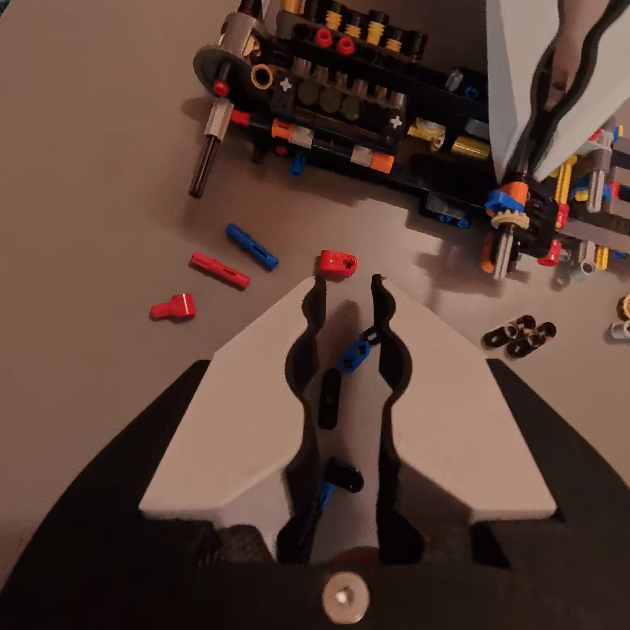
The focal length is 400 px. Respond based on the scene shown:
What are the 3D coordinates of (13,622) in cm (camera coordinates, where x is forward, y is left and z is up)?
(5.3, 3.7, -3.8)

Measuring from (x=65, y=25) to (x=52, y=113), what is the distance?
38 millimetres

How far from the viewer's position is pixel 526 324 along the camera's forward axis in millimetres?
169

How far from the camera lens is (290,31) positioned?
14.6 cm

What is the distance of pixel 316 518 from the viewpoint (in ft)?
0.504

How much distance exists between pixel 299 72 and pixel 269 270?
73 millimetres

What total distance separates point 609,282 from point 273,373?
17.0 centimetres

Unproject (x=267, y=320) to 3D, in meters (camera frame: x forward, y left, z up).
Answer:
(0.109, 0.012, -0.002)

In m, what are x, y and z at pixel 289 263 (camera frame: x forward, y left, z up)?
(0.168, 0.010, 0.021)

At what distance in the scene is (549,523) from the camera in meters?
0.058

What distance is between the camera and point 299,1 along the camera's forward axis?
14.9 centimetres

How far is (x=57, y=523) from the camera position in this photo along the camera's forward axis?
64 mm

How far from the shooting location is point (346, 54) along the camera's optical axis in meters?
0.144

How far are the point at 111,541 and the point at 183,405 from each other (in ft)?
0.089

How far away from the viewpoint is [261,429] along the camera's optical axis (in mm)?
77

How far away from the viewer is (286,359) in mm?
95

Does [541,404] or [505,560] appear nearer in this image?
[505,560]

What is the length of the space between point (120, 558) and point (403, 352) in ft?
0.217

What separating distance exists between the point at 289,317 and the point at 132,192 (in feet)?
0.332
